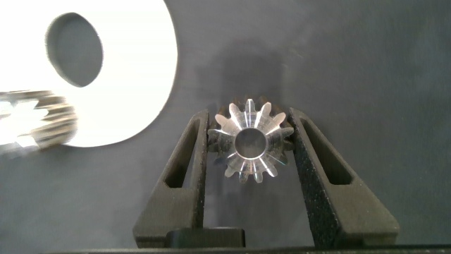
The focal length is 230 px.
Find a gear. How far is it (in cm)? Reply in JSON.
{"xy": [251, 135], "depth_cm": 10.5}
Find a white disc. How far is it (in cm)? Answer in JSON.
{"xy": [120, 102], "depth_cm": 16.4}
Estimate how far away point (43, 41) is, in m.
0.16
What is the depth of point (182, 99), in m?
0.17
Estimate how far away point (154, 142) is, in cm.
17.7
